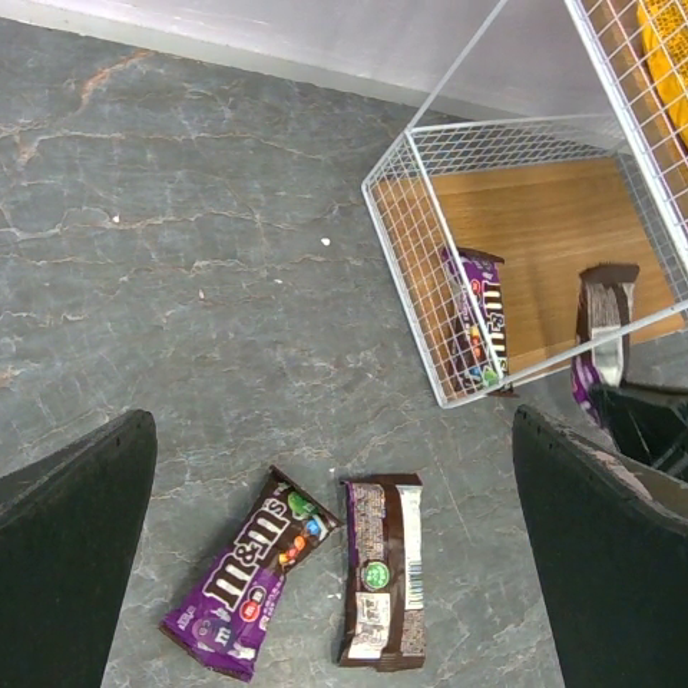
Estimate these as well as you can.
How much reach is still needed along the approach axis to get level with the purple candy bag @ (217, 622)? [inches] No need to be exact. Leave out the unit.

1

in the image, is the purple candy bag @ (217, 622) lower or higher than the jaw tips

lower

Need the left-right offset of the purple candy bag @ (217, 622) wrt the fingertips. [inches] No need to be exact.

left: 3

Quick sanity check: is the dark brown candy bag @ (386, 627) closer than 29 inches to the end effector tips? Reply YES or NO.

YES

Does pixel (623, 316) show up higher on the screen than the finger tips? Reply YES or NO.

YES

